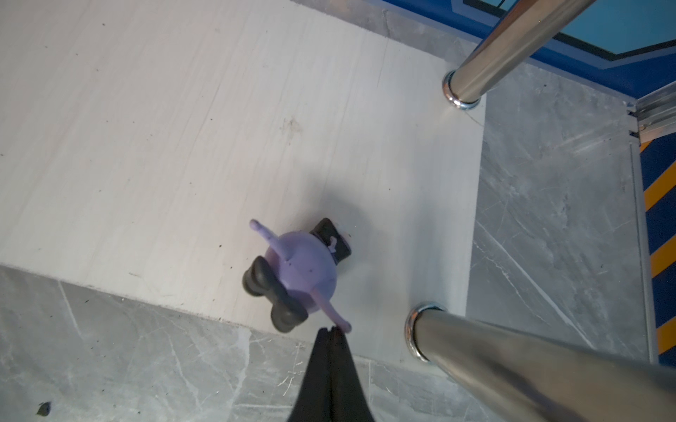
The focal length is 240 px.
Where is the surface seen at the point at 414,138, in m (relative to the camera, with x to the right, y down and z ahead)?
(0.057, -0.042, 0.161)

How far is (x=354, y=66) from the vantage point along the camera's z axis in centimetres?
16.5

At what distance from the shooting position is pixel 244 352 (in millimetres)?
177

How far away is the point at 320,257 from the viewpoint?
0.103 m

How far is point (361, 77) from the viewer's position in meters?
0.164

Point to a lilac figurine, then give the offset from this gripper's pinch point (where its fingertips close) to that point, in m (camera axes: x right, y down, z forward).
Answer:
(304, 272), offset (-0.010, -0.024, 0.004)

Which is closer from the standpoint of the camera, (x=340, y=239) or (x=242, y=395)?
(x=340, y=239)

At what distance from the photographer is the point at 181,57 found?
147 millimetres

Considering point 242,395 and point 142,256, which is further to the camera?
point 242,395

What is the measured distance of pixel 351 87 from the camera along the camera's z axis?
16.1 centimetres

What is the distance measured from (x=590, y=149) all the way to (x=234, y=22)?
38.4 centimetres

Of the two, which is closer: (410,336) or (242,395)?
(410,336)

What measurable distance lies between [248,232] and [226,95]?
8.2cm

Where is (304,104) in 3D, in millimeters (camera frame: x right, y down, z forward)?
(-17, -60, 153)

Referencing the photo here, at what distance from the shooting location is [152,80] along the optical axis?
0.141 metres

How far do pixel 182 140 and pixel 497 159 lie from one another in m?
0.284

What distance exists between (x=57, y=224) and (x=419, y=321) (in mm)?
194

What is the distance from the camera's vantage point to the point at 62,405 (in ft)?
0.510
